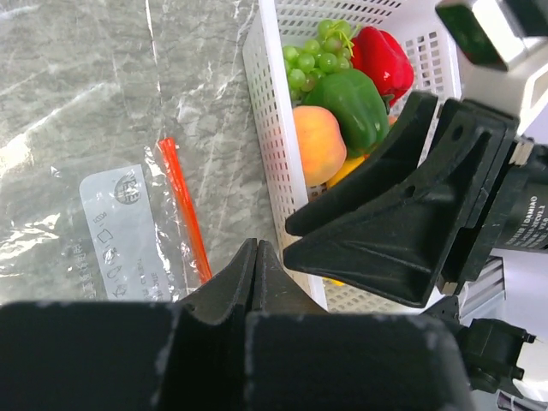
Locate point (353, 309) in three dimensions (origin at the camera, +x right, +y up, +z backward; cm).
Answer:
(8.5, -10.8, -35.5)

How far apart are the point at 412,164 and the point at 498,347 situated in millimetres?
357

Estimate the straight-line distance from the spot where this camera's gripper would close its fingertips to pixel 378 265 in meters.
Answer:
0.073

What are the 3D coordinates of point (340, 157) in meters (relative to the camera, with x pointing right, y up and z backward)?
(0.065, 0.049, -0.324)

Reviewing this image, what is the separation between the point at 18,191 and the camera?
25.2cm

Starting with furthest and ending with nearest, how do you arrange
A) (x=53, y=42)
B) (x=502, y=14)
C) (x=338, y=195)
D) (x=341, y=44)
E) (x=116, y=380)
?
(x=341, y=44)
(x=53, y=42)
(x=338, y=195)
(x=502, y=14)
(x=116, y=380)

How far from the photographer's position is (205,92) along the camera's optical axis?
13.05 inches

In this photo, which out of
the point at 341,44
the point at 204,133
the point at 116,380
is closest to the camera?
the point at 116,380

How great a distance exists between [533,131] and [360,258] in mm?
607

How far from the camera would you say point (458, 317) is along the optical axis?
0.588 metres

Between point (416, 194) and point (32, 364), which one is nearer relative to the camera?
point (32, 364)

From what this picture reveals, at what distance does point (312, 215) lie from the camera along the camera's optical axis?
21.8 cm

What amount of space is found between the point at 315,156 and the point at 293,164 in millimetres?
55

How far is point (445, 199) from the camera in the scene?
0.155 metres

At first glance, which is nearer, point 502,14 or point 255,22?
point 502,14

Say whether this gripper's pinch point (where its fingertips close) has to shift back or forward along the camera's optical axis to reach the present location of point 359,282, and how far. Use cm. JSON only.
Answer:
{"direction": "forward", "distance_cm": 3.7}

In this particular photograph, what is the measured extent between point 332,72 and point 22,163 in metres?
0.295

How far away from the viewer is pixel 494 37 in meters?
0.151

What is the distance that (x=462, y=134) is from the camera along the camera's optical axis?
14.2 centimetres

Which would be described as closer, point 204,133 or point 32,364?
point 32,364

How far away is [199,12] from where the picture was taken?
326 millimetres

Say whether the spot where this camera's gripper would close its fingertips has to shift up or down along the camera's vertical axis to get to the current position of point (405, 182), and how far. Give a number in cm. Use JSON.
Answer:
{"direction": "up", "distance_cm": 3.0}

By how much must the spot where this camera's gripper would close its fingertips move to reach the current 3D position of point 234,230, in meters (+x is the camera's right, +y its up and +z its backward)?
(-0.035, -0.007, -0.204)

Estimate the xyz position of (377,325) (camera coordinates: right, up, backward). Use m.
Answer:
(0.010, -0.011, -0.032)

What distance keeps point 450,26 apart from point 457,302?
545 mm

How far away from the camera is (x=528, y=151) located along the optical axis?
0.137 metres

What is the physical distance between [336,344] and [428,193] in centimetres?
14.1
